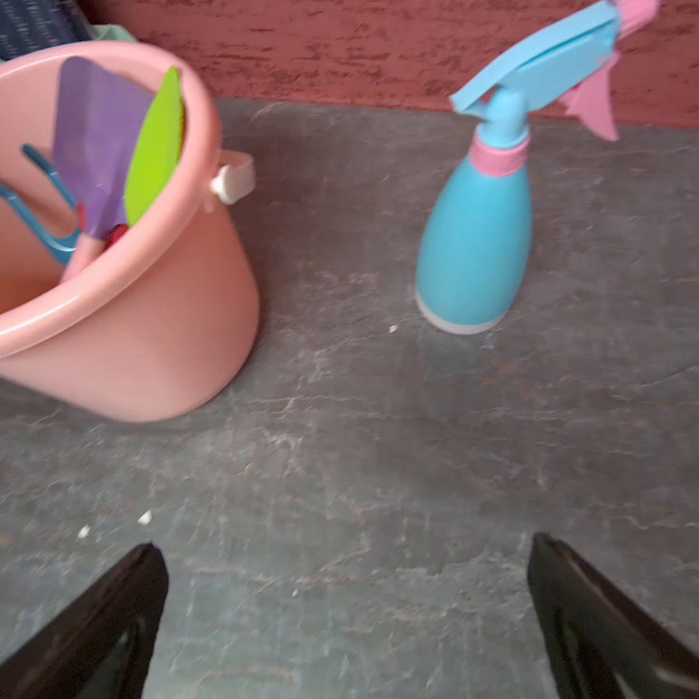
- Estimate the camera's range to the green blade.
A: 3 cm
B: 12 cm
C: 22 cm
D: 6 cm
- C
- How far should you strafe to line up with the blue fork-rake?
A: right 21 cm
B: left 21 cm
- B
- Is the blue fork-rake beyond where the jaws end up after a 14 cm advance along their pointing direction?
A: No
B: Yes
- B
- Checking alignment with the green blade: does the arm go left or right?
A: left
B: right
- A
